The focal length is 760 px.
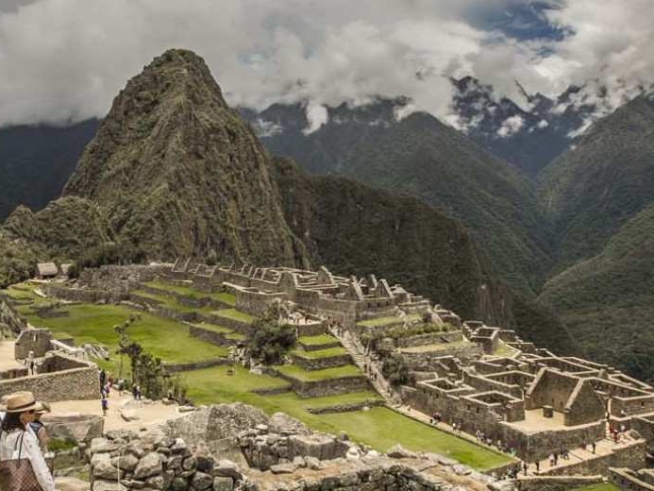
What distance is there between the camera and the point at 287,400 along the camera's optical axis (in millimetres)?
34602

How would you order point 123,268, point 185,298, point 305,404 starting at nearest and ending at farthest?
point 305,404
point 185,298
point 123,268

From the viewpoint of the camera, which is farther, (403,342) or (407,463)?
(403,342)

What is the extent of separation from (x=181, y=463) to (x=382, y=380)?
94.7 ft

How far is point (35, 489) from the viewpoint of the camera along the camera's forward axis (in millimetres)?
6924

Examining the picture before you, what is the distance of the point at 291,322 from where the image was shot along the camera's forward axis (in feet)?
138

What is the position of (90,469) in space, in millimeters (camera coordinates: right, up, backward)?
(-3178, -3012, -9884)

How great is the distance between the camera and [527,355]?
159ft

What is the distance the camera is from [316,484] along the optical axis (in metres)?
11.2

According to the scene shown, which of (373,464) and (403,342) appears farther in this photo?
(403,342)

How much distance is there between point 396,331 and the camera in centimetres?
4072

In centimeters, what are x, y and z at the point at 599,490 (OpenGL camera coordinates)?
(982, -892, -2888)

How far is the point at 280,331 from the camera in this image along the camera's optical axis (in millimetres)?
39753

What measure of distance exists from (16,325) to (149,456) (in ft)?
84.8

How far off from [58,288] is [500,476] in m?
40.3

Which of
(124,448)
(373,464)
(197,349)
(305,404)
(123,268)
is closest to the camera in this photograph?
(124,448)

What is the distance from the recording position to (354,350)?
40.4 m

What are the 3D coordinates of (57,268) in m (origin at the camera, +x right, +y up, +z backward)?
(-25.06, -2.17, -68.11)

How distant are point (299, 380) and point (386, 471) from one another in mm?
24409

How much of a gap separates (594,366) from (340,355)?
17.5 m

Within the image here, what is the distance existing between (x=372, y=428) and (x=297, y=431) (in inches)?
688

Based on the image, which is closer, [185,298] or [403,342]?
[403,342]

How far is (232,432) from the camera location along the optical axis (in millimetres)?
14014
